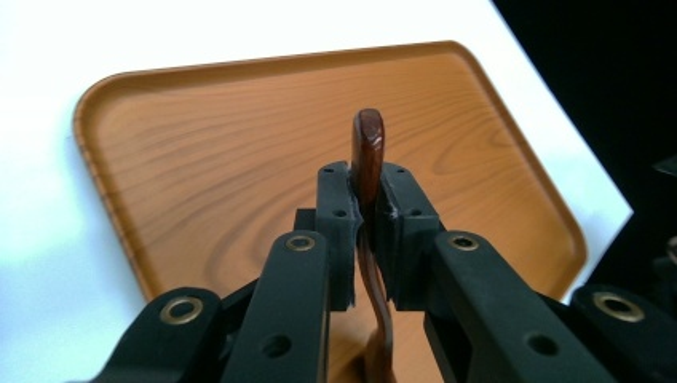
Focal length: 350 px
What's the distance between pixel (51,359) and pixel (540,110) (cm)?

52.8 centimeters

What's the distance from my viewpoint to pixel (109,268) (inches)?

6.0 inches

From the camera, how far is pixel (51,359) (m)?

0.133 meters

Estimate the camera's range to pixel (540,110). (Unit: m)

0.456 meters

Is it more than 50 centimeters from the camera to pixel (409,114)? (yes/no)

no

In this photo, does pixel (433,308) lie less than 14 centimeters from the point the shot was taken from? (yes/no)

yes

